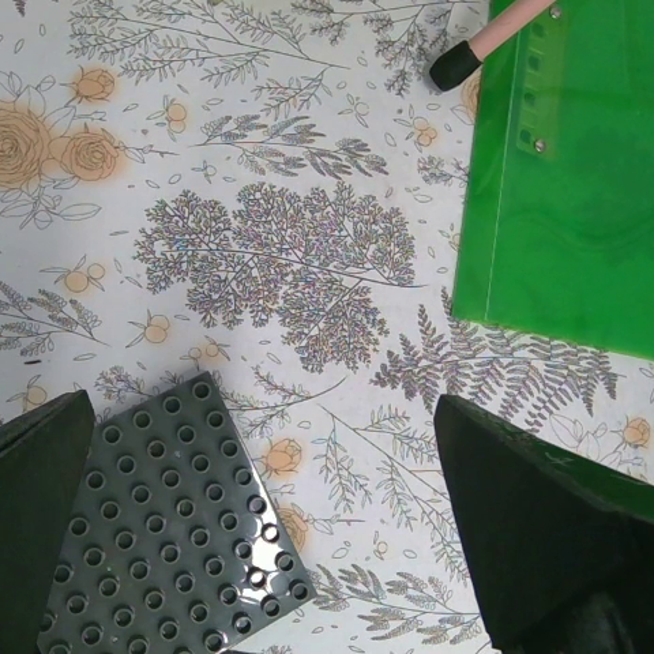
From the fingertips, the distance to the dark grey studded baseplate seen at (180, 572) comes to 17.3 centimetres.
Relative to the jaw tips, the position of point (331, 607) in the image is lower.
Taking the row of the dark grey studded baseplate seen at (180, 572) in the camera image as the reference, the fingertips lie above it.
